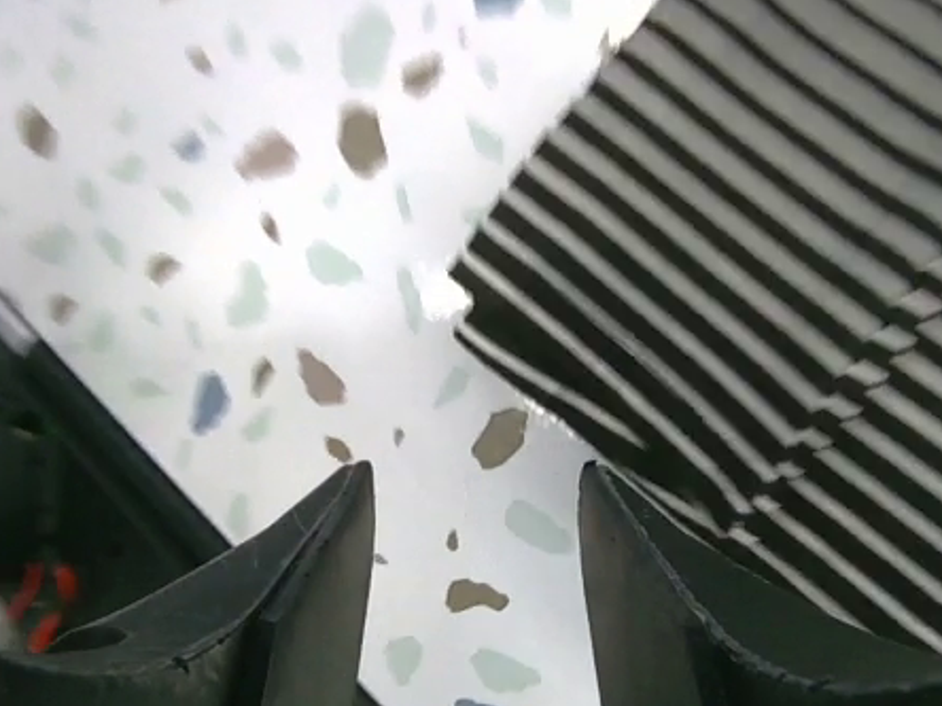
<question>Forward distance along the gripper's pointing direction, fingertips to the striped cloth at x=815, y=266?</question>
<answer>0.071 meters</answer>
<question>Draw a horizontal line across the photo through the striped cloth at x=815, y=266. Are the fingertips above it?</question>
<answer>No</answer>
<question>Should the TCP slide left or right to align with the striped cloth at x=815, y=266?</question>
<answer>Right</answer>
